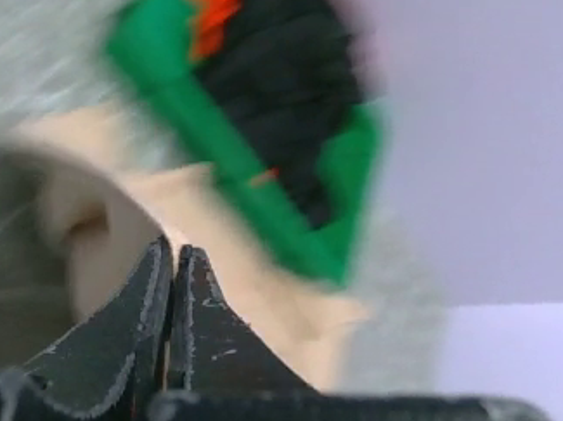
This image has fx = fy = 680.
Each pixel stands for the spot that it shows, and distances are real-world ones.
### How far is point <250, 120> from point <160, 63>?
About 156 millimetres apart.

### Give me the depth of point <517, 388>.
I'd say 1017 millimetres.

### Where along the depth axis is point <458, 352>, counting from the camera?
Roughly 1095 millimetres from the viewpoint.

